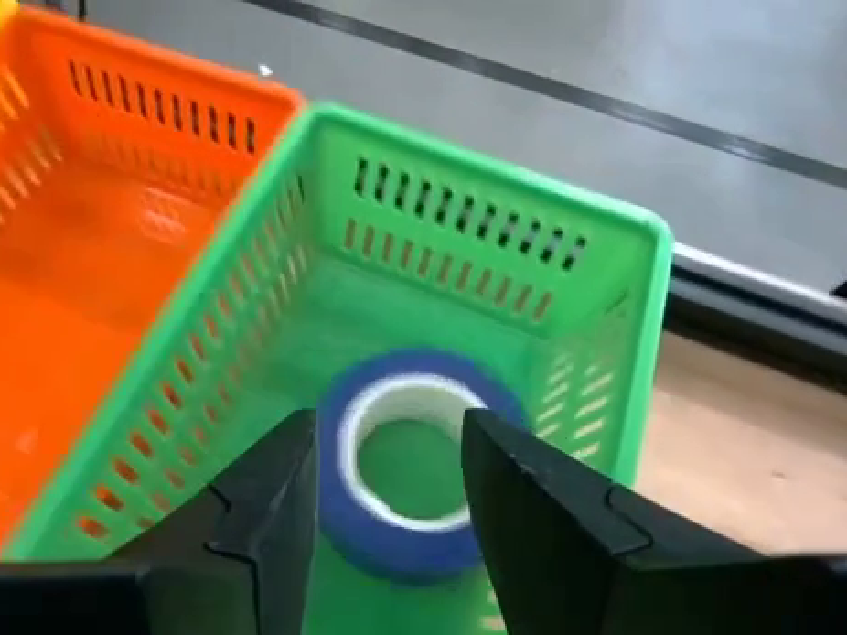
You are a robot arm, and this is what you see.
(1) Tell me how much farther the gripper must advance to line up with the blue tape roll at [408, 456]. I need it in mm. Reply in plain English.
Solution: The approach depth from the fingertips to the blue tape roll at [408, 456] is about 62 mm.
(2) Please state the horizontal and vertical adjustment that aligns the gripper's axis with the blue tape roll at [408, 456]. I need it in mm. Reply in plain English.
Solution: To line the gripper up with the blue tape roll at [408, 456] in its own frame, it should move 9 mm to the right and 45 mm down.
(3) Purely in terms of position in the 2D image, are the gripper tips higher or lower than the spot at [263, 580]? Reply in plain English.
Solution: The gripper tips are higher in the 2D image.
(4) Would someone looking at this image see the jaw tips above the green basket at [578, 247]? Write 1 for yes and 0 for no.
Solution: 0.
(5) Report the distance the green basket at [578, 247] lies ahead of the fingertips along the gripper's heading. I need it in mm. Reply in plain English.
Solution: To be level with the green basket at [578, 247], the gripper must still advance 72 mm.
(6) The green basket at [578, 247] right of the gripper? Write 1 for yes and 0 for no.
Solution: 1
